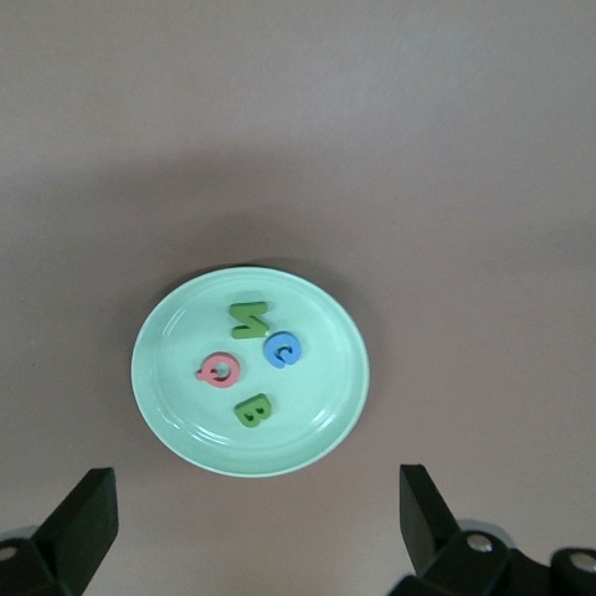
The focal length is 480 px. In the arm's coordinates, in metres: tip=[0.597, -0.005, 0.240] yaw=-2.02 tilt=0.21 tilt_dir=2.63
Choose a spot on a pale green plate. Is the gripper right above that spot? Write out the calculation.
Pale green plate: pixel (318, 394)
Where the gripper would land: (276, 280)
Error right in the picture ≈ 0.035 m
Error up in the picture ≈ -0.111 m
Picture right, in the arm's axes = (cos(yaw), sin(yaw)) = (cos(-2.02), sin(-2.02)) = (-0.434, -0.901)
Picture up, in the arm's axes = (-sin(yaw), cos(yaw)) = (0.901, -0.434)
Move = error right × picture right + error up × picture up = 0.035 × (-0.434, -0.901) + (-0.111) × (0.901, -0.434) = (-0.115, 0.017) m
Target = tip + move = (0.597, -0.005) + (-0.115, 0.017) = (0.482, 0.012) m
Distance to move = √((-0.115)² + 0.017²) = 0.116 m
Lined up (within 0.02 m)? 0.116 ≥ 0.02, so no
